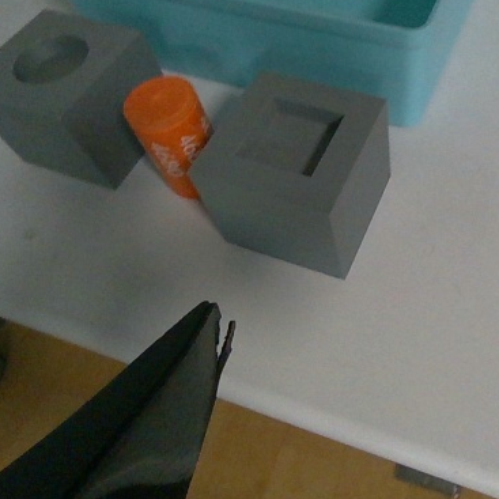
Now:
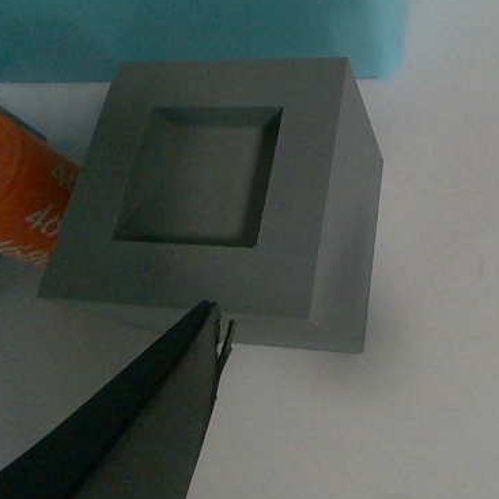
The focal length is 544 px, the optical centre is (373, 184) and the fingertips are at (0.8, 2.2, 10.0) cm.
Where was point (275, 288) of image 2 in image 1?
[316, 196]
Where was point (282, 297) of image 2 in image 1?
[318, 200]
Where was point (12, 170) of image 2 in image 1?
[185, 110]
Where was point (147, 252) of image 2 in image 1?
[253, 165]
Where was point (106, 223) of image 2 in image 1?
[234, 147]
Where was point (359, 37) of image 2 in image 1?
[397, 96]
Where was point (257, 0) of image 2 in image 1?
[342, 58]
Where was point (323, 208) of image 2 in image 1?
[351, 167]
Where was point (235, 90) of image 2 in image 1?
[320, 100]
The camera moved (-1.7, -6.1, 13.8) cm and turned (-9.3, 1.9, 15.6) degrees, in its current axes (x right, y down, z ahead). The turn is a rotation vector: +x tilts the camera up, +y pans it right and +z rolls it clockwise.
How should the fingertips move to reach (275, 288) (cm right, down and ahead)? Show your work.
In image 1: (316, 196)
Lens distortion: small
Corrected for the turn = (316, 196) rotated by (9.3, -1.9, -15.6) degrees = (291, 126)
Parallax in y = 126 − 288 = -162 px
Pixels from centre = 126 − 184 = -58 px
Depth = (focal length × move down − pixels from centre × move ahead) ÷ parallax = (544 × (-6.1) − (-58) × 13.8) ÷ (-162) = (-3318.4 − (-800.4)) ÷ (-162) = -2518 ÷ (-162) = 15.5 cm
Right of the camera = (x − centre x) × depth ÷ focal length = (275 − 373) × 15.5 ÷ 544 = -2.8 cm
Down from the camera = (y − centre y) × depth ÷ focal length = (288 − 184) × 15.5 ÷ 544 = 3.0 cm
From the fingertips = (right, down, depth) − fingertips = (-2.8, 3.0, 15.5) − (0.8, 2.2, 10.0) = (-3.6, 0.8, 5.5) cm
Between the fingers? no
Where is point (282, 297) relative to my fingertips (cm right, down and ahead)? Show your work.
In image 1: (318, 200)
Lens distortion: small
Corrected for the turn = (318, 200) rotated by (9.3, -1.9, -15.6) degrees = (294, 129)
Parallax in y = 129 − 297 = -168 px
Pixels from centre = 129 − 184 = -55 px
Depth = (focal length × move down − pixels from centre × move ahead) ÷ parallax = (544 × (-6.1) − (-55) × 13.8) ÷ (-168) = (-3318.4 − (-759)) ÷ (-168) = -2559.4 ÷ (-168) = 15.2 cm
Right of the camera = (x − centre x) × depth ÷ focal length = (282 − 373) × 15.2 ÷ 544 = -2.5 cm
Down from the camera = (y − centre y) × depth ÷ focal length = (297 − 184) × 15.2 ÷ 544 = 3.2 cm
From the fingertips = (right, down, depth) − fingertips = (-2.5, 3.2, 15.2) − (0.8, 2.2, 10.0) = (-3.3, 1.0, 5.2) cm
Between the fingers? no
